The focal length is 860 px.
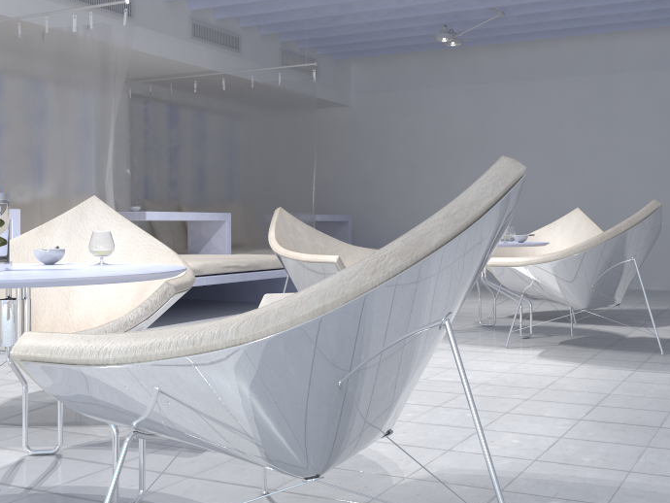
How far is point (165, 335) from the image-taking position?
128 centimetres

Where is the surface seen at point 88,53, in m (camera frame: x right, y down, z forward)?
(-1.49, -1.20, 5.25)

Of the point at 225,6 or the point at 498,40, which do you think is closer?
the point at 225,6

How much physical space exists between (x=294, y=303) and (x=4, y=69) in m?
4.92

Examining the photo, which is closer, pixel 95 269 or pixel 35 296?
pixel 95 269

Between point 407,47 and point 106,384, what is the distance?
26.3 ft

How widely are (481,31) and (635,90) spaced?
5.36ft

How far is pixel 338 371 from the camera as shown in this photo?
1354 mm

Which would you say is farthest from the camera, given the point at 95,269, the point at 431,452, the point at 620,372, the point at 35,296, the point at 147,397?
the point at 620,372

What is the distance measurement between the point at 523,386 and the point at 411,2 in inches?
175

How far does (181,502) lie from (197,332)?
91cm

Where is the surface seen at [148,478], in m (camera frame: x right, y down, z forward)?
(-0.47, 0.57, 2.24)

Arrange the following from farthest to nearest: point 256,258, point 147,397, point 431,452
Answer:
point 256,258 > point 431,452 > point 147,397

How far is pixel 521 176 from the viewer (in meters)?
1.48

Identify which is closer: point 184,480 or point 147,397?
point 147,397

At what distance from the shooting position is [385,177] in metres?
9.59

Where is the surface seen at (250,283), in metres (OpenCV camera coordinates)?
(-0.71, 0.26, 7.33)

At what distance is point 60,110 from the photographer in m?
5.37

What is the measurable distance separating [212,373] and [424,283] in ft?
1.18

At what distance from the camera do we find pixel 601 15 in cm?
728

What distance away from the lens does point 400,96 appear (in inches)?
373

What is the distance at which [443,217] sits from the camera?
54.3 inches

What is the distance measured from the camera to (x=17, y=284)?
174 cm
